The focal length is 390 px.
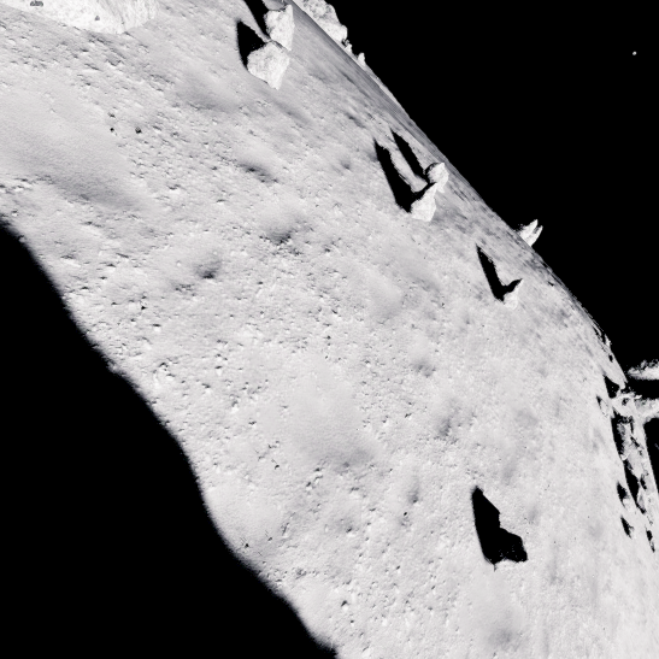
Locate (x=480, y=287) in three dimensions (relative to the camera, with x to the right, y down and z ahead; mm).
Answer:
(3843, -1065, 9781)

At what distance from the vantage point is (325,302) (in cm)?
567

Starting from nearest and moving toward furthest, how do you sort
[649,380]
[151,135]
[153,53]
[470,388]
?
[151,135] < [153,53] < [470,388] < [649,380]

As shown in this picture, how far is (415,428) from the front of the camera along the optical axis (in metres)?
5.96

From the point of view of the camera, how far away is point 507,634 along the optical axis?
19.0 feet

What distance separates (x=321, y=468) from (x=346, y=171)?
558 cm

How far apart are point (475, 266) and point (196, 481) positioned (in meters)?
8.83

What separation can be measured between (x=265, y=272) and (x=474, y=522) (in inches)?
202

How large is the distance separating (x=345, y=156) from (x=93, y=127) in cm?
462

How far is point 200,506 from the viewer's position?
3.55 meters

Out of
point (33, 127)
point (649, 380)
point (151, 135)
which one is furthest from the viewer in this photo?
point (649, 380)

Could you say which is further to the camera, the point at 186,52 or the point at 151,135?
the point at 186,52

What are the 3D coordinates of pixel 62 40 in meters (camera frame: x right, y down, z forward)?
(-3.02, -3.26, 4.57)

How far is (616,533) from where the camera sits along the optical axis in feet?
35.7

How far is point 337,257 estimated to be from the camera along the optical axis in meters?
6.30

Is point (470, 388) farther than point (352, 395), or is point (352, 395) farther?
point (470, 388)

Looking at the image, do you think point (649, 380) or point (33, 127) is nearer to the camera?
point (33, 127)

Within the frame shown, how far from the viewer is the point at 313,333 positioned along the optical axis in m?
5.27

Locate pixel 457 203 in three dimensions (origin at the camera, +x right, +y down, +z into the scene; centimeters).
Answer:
(380, -374, 1150)

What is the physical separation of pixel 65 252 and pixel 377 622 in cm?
512

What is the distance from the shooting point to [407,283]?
7.41 metres

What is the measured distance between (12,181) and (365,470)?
4825 millimetres

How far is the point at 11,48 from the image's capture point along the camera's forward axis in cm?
413
